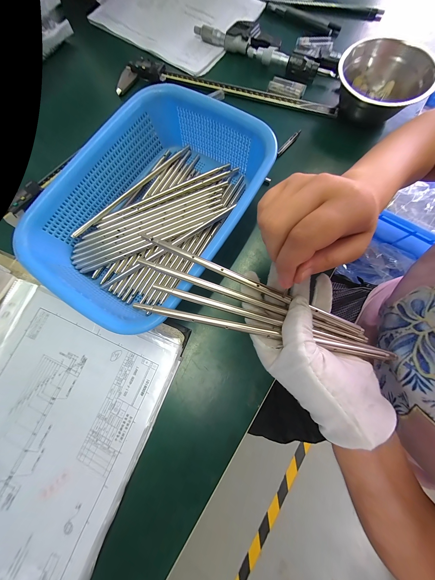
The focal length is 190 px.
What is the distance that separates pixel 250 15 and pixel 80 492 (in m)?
0.770

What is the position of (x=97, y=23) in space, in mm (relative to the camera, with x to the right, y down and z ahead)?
(-234, -519, 369)

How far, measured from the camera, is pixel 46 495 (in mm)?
202

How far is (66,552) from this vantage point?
7.40 inches

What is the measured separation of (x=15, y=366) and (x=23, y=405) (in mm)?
49

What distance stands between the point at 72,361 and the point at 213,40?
57.6 cm

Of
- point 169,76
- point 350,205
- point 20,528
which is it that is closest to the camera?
point 350,205

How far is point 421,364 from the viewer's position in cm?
16.9

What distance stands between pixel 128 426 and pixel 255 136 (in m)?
0.371

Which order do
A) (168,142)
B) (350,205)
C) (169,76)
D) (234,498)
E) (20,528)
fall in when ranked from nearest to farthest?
1. (350,205)
2. (20,528)
3. (168,142)
4. (169,76)
5. (234,498)

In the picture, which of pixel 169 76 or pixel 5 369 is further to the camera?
pixel 169 76

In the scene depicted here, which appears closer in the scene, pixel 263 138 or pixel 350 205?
pixel 350 205

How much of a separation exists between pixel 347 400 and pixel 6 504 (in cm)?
35.7

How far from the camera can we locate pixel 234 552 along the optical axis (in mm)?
760

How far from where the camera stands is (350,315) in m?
0.302

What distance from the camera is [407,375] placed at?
172 mm

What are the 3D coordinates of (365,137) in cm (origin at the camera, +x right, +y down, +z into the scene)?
(23.2, -23.9, 29.7)

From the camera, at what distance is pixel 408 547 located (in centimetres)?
14.4

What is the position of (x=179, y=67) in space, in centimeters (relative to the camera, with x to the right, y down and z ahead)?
(-6.8, -40.3, 34.3)

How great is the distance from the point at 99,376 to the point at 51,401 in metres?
0.063

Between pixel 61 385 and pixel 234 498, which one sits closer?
pixel 61 385

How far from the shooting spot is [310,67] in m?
0.313

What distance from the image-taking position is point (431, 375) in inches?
6.34
